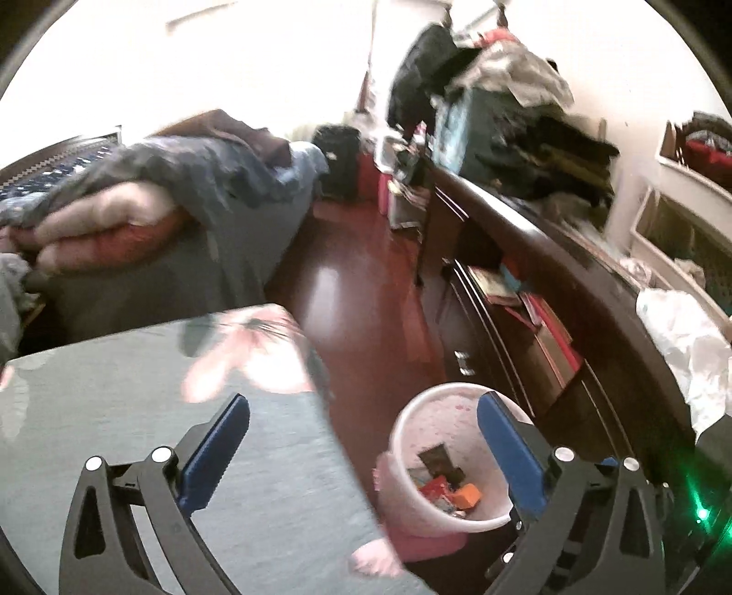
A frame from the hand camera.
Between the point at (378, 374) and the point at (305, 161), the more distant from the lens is the point at (305, 161).
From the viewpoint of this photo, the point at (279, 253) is 4.0 feet away.
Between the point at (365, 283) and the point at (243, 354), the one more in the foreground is the point at (243, 354).
